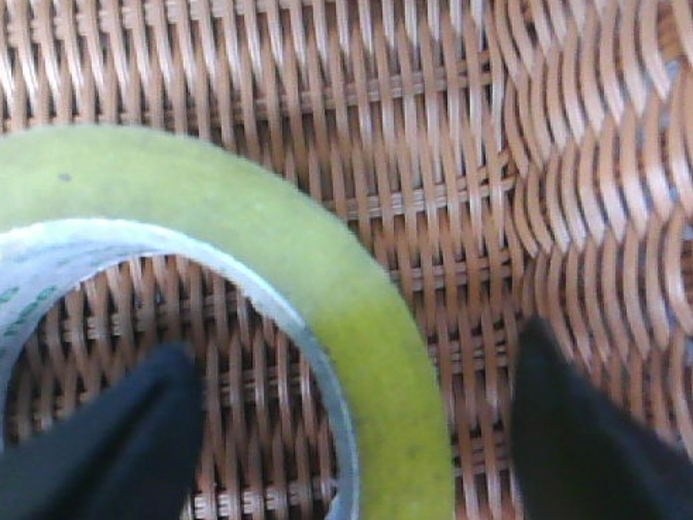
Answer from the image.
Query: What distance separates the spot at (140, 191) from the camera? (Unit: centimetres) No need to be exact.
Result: 11cm.
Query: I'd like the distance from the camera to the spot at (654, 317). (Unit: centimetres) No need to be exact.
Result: Around 13cm.
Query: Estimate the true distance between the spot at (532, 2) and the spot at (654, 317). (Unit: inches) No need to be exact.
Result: About 3in.
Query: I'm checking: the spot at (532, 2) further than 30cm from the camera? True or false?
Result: false
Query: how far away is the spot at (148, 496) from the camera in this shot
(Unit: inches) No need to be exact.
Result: 4in from the camera.
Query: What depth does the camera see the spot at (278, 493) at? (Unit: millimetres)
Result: I'd estimate 159mm.
